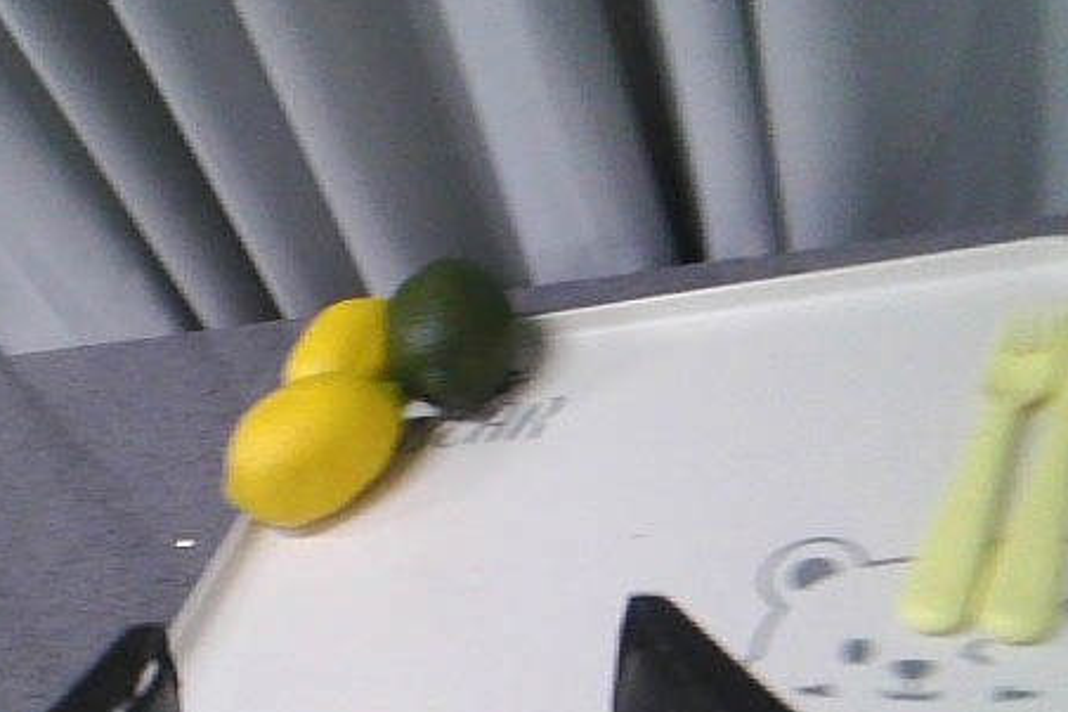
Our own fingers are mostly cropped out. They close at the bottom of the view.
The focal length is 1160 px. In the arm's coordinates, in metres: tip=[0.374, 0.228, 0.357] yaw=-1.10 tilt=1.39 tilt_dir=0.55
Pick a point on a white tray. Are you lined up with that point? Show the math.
White tray: at (712, 448)
Going straight down, the gripper lands: below the picture
Offset right in the picture ≈ 0.034 m
Offset up in the picture ≈ 0.322 m
Picture right, in the arm's axes = (cos(yaw), sin(yaw)) = (cos(-1.10), sin(-1.10)) = (0.454, -0.891)
Picture up, in the arm's axes = (-sin(yaw), cos(yaw)) = (0.891, 0.454)
Move = offset right × picture right + offset up × picture up = 0.034 × (0.454, -0.891) + 0.322 × (0.891, 0.454) = (0.302, 0.116) m
Goal = tip + move = (0.374, 0.228) + (0.302, 0.116) = (0.676, 0.344) m
Length of the move = √(0.302² + 0.116²) = 0.324 m
Lined up (within 0.02 m)? 0.324 ≥ 0.02, so no
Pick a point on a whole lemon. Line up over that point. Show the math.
Whole lemon: at (313, 443)
Going straight down, the gripper lands: below the picture
Offset right in the picture ≈ -0.127 m
Offset up in the picture ≈ 0.352 m
Picture right, in the arm's axes = (cos(yaw), sin(yaw)) = (cos(-1.10), sin(-1.10)) = (0.454, -0.891)
Picture up, in the arm's axes = (-sin(yaw), cos(yaw)) = (0.891, 0.454)
Move = offset right × picture right + offset up × picture up = -0.127 × (0.454, -0.891) + 0.352 × (0.891, 0.454) = (0.256, 0.273) m
Goal = tip + move = (0.374, 0.228) + (0.256, 0.273) = (0.630, 0.501) m
Length of the move = √(0.256² + 0.273²) = 0.374 m
Lined up already (within 0.02 m)? 0.374 ≥ 0.02, so no
